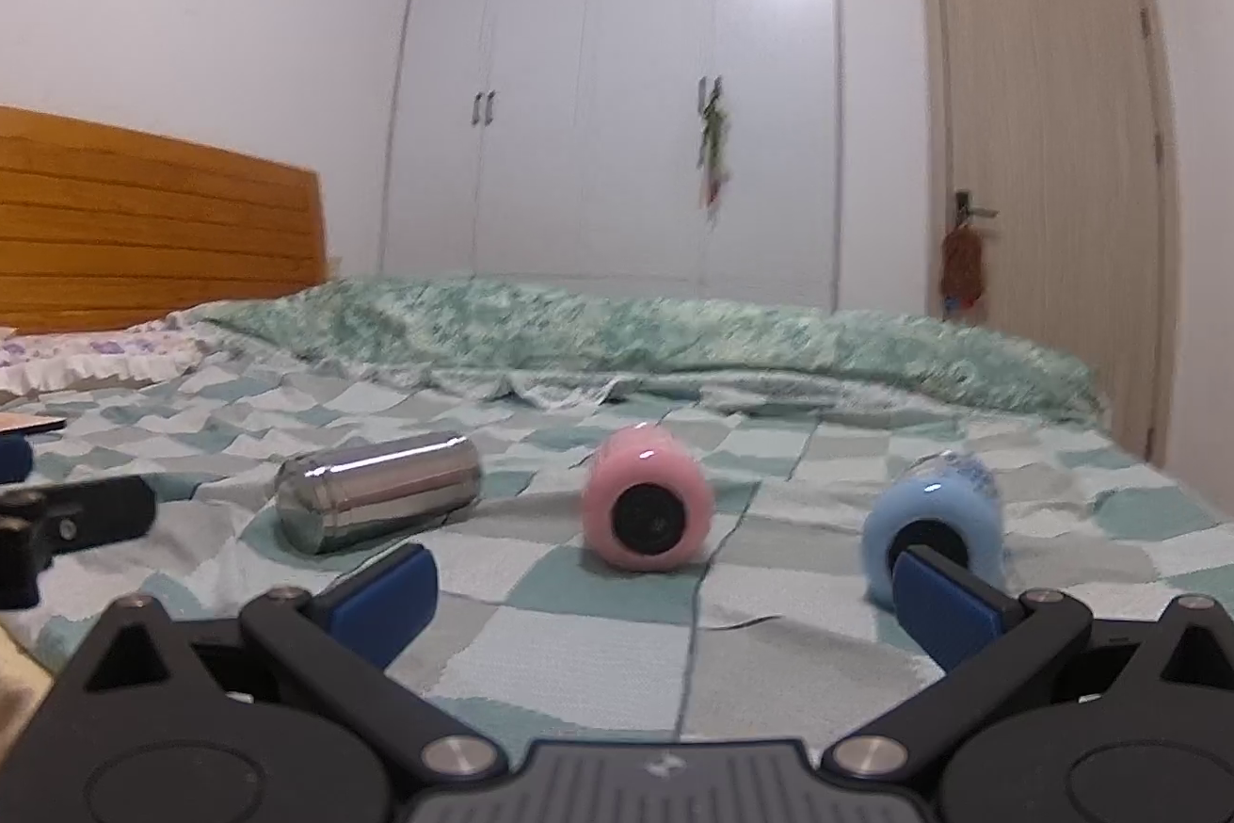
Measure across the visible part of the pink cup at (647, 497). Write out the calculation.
Physical size ≈ 8.1 cm
Endpoints: (582, 497), (713, 497)
Apparent size = 713 − 582 = 131 px
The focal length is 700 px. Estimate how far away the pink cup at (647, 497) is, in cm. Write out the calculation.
Depth = focal length × physical size / apparent size = 700 × 8.1 / 131 = 43.3 cm
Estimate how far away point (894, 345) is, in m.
1.088
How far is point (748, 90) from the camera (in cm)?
225.1
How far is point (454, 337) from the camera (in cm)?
130.7
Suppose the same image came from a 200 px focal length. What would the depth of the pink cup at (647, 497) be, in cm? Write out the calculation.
Depth = focal length × physical size / apparent size = 200 × 8.1 / 131 = 12.4 cm
